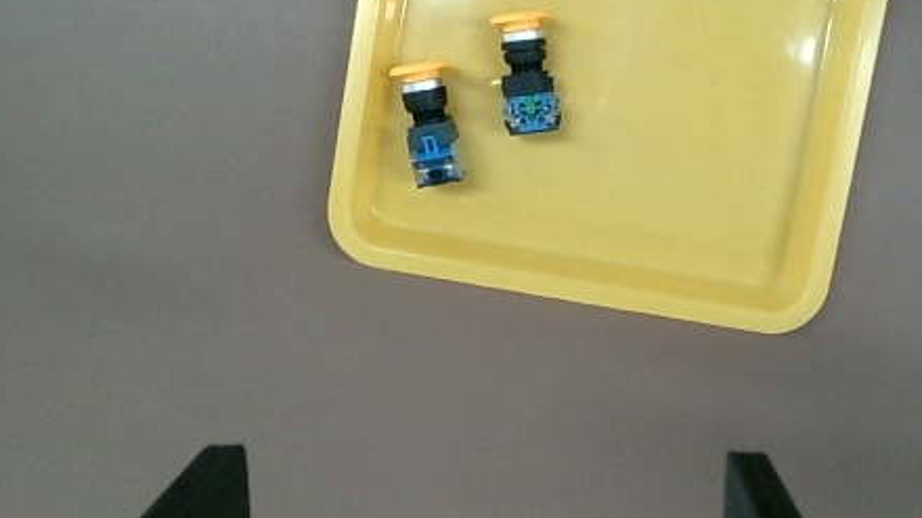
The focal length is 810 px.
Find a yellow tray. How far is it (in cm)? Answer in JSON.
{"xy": [713, 32], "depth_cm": 54.5}
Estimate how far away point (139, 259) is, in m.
0.56
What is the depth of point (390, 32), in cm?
54.0
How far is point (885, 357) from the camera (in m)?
0.56
